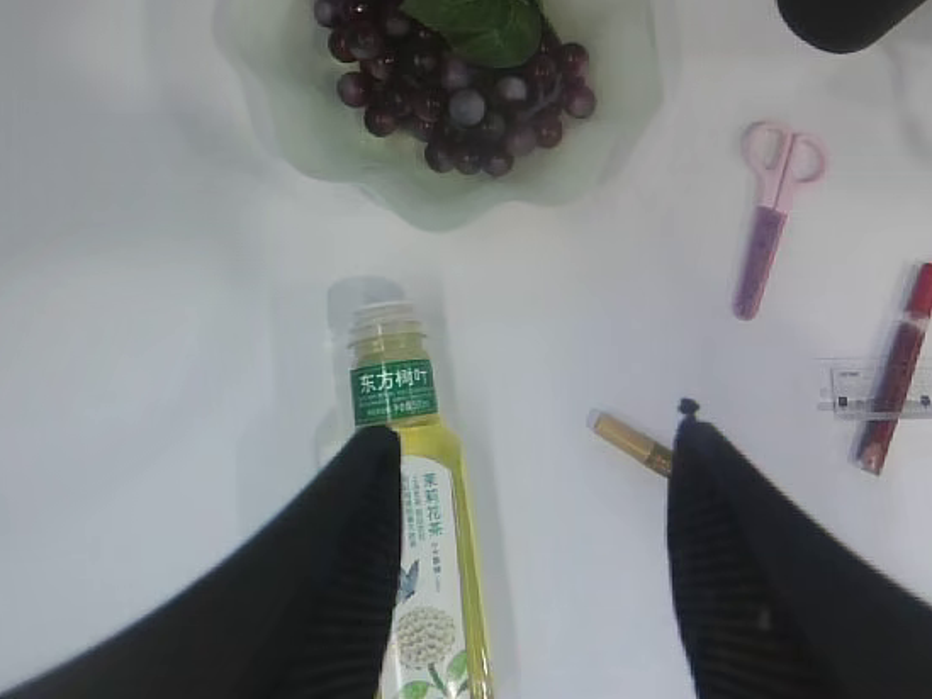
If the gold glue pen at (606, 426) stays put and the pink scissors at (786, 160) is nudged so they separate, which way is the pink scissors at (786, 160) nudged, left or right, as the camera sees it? right
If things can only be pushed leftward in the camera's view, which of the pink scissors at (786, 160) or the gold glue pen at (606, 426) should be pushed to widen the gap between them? the gold glue pen
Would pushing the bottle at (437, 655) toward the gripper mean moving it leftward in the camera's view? no
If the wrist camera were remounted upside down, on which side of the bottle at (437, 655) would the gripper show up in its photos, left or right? left
